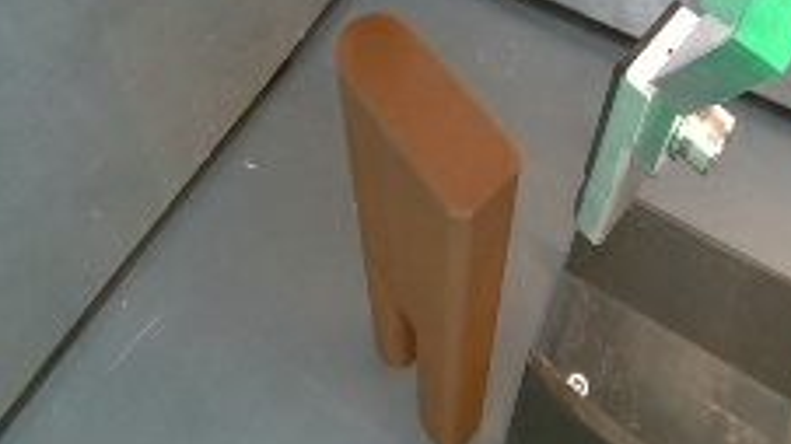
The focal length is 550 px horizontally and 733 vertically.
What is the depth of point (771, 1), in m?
0.09
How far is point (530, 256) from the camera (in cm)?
30.2
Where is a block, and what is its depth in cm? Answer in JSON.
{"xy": [435, 180], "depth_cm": 14.1}
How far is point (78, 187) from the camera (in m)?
0.28
